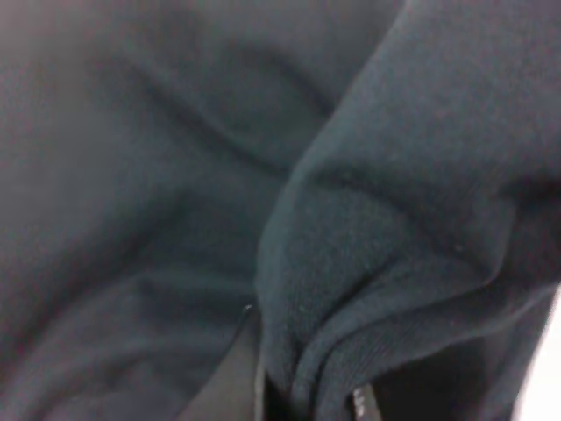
**Question:** Depth to the spot at pixel (543, 390), please. In mm, please.
**Answer:** 257

